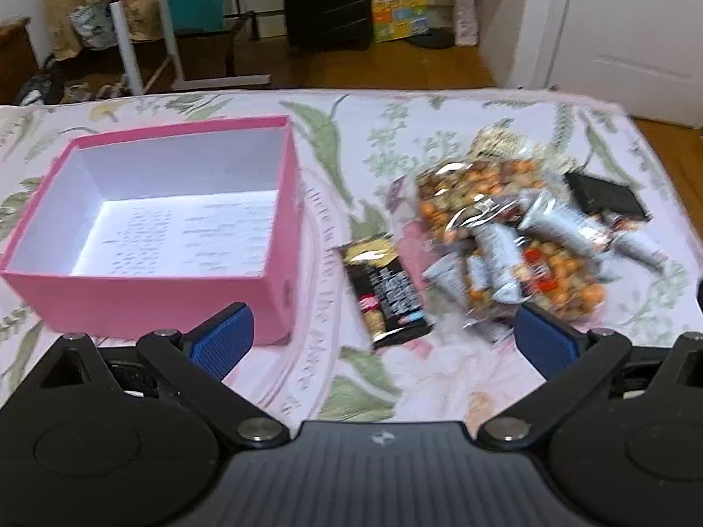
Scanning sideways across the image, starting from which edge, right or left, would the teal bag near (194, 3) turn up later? Right.
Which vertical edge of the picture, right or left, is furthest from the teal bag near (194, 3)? Right.
